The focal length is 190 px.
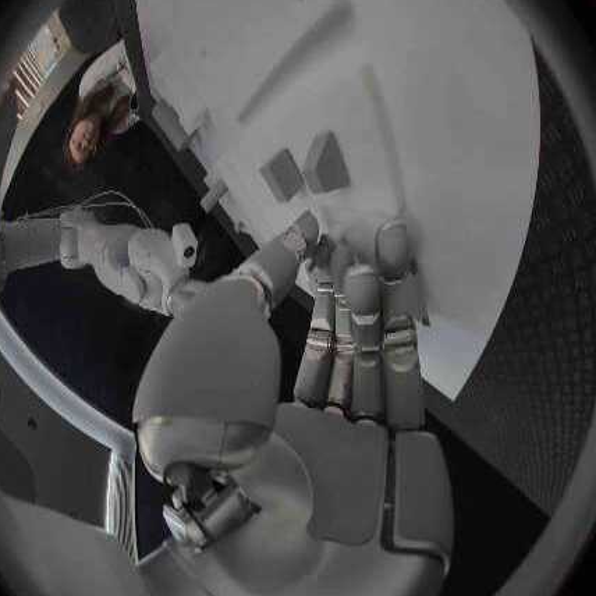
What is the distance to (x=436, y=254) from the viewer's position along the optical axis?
0.081 m

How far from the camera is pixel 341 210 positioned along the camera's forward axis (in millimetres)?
116

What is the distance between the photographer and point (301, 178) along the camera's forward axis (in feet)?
0.354

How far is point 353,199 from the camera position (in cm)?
9.2

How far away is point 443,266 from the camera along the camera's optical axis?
0.081 m

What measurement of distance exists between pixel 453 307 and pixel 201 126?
10.74 inches

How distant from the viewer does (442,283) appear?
88 millimetres

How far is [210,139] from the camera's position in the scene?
0.588 ft

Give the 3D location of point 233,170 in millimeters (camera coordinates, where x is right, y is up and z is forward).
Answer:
(-72, 116, 187)

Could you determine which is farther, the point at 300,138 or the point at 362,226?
the point at 362,226

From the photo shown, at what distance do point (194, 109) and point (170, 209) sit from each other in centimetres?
62.8

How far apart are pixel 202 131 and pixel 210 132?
2.8 cm

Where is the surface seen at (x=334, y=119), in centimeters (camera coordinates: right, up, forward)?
(1.6, 6.0, 6.5)

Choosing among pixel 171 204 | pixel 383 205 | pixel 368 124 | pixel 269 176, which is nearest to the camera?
pixel 368 124

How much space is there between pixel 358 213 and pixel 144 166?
2.516ft

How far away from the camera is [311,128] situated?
0.078 m

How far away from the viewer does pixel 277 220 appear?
20.3 centimetres

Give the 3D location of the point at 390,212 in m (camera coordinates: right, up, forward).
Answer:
(0.043, 0.032, 0.078)

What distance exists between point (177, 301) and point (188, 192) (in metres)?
0.513

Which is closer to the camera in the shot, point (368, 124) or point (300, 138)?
point (368, 124)

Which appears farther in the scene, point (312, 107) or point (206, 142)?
point (206, 142)

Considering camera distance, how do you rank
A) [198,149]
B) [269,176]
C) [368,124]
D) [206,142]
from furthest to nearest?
[198,149] > [206,142] > [269,176] > [368,124]

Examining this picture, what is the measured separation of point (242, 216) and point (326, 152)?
0.226 m
